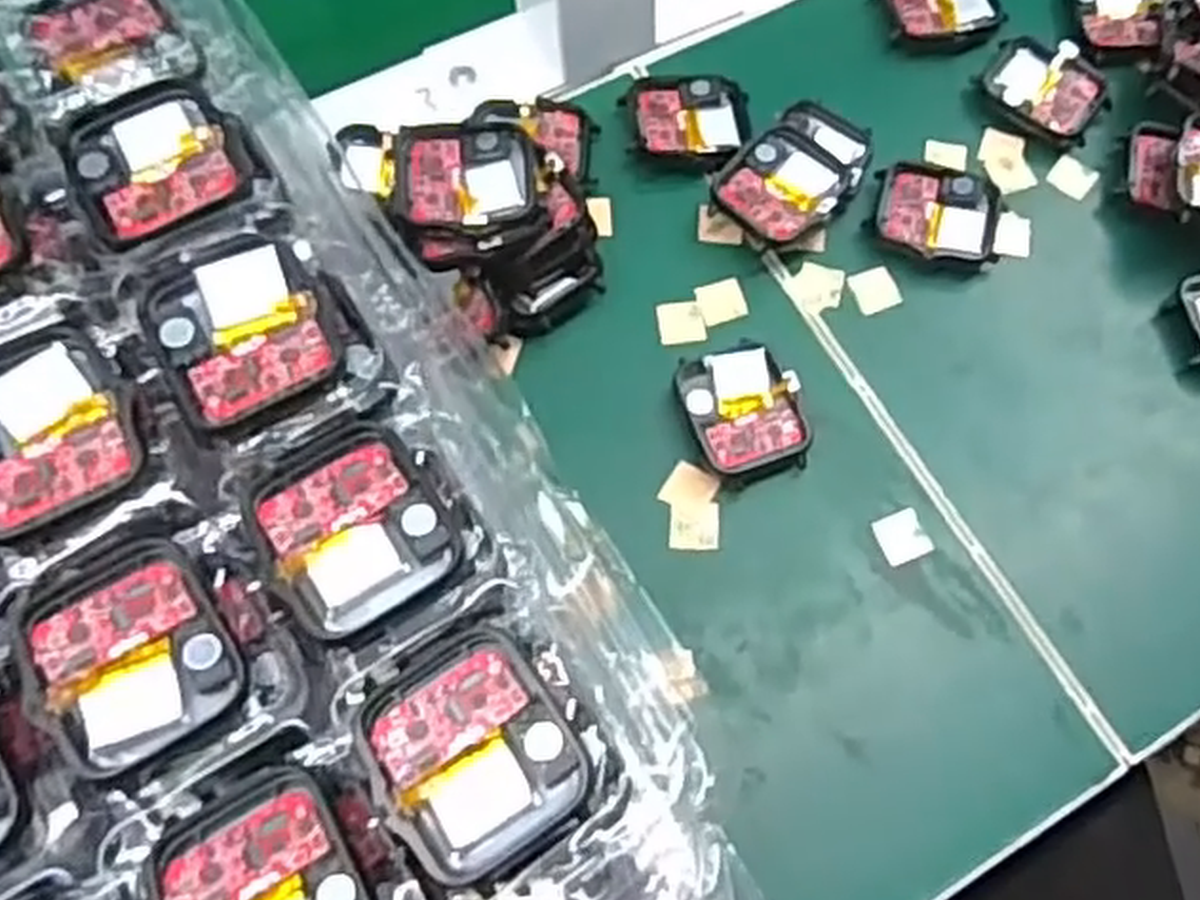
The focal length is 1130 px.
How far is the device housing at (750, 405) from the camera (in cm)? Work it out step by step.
Edge pixels: (719, 350), (766, 474)
Physical size ≈ 4.4 cm
Size in pixels = √((766 - 719)² + (474 - 350)²) = 133 px
Distance from the camera = focal length × physical size / size in pixels = 1130 × 4.4 / 133 = 37.4 cm
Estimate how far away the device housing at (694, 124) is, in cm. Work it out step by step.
Edge pixels: (628, 124), (751, 124)
Physical size ≈ 4.5 cm
Size in pixels = 751 - 628 = 123 px
Distance from the camera = focal length × physical size / size in pixels = 1130 × 4.5 / 123 = 41.3 cm
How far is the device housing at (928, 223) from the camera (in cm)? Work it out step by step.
Edge pixels: (873, 213), (1001, 212)
Physical size ≈ 4.6 cm
Size in pixels = √((1001 - 873)² + (213 - 212)²) = 128 px
Distance from the camera = focal length × physical size / size in pixels = 1130 × 4.6 / 128 = 40.6 cm
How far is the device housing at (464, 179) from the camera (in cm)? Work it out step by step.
Edge pixels: (393, 179), (540, 179)
Physical size ≈ 4.8 cm
Size in pixels = 540 - 393 = 147 px
Distance from the camera = focal length × physical size / size in pixels = 1130 × 4.8 / 147 = 36.9 cm
